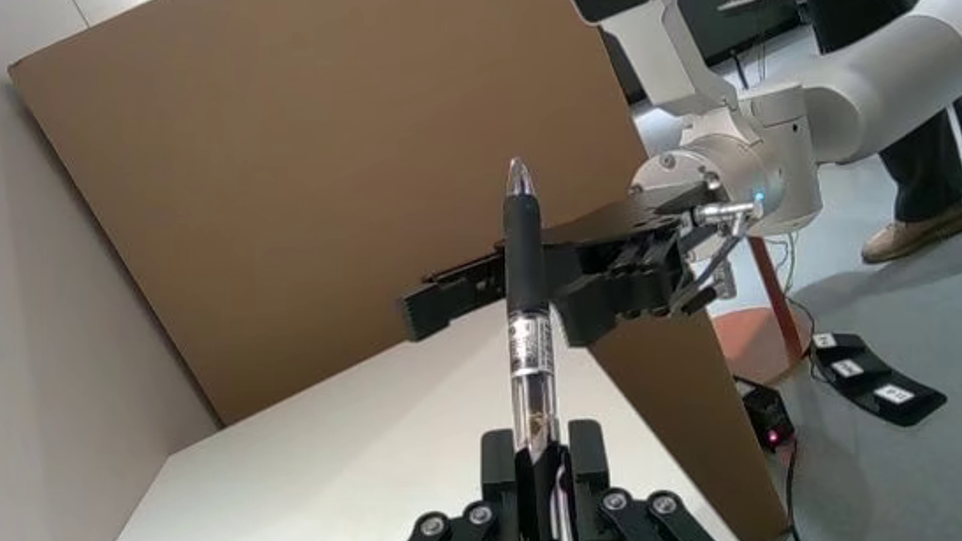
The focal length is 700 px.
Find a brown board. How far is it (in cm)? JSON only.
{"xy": [336, 157], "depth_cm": 91.5}
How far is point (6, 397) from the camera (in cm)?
61.5
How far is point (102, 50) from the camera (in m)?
0.863
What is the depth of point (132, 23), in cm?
86.1
